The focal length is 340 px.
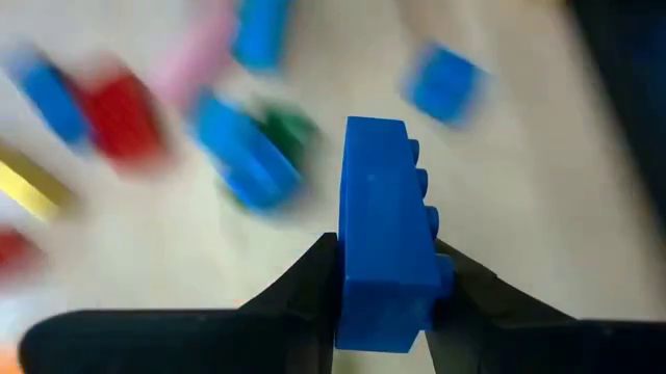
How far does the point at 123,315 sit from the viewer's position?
0.117ft

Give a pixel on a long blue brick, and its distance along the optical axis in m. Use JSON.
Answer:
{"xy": [383, 234], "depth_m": 0.074}

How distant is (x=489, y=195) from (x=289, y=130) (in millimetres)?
123

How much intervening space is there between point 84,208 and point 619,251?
33.6 cm

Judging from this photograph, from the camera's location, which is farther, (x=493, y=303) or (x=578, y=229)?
(x=578, y=229)

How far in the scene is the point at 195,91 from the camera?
229 millimetres

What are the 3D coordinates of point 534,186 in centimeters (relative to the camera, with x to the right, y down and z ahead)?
(11.5, -0.2, 19.4)

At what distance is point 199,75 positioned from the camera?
0.752 feet

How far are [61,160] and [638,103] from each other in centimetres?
37.3

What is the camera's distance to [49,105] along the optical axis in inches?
8.97

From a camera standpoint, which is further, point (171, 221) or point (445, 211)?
point (171, 221)

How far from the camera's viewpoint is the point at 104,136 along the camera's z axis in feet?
0.694

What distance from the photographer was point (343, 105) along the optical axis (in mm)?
214

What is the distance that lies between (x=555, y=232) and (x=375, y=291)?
0.558 feet

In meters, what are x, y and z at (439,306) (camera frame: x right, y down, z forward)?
(0.023, 0.026, 0.075)

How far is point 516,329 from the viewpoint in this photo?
0.049 m

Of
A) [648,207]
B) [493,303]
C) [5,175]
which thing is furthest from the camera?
[5,175]

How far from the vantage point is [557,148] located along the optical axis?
19.4 centimetres
